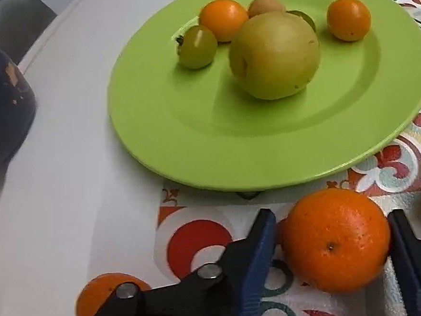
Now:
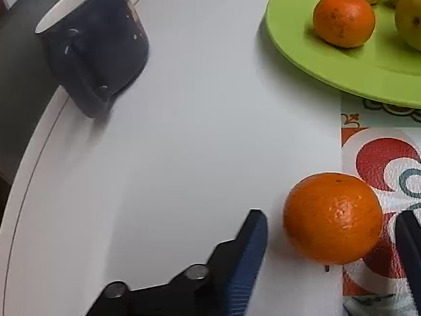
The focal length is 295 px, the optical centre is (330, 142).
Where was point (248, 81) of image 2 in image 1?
[95, 149]
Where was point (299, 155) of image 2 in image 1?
[121, 237]
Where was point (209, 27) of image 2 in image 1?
[83, 79]
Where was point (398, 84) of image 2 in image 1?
[211, 156]
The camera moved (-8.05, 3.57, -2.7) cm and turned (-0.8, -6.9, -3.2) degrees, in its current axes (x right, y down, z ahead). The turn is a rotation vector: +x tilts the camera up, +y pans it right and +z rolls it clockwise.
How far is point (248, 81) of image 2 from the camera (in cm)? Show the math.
Match in image 1: (95, 149)
Lens distortion: too large to triangulate
Depth by eye ≈ 19.4 cm
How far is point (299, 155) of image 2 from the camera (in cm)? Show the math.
Match in image 1: (121, 237)
Lens distortion: too large to triangulate
Depth by eye ≈ 16.1 cm
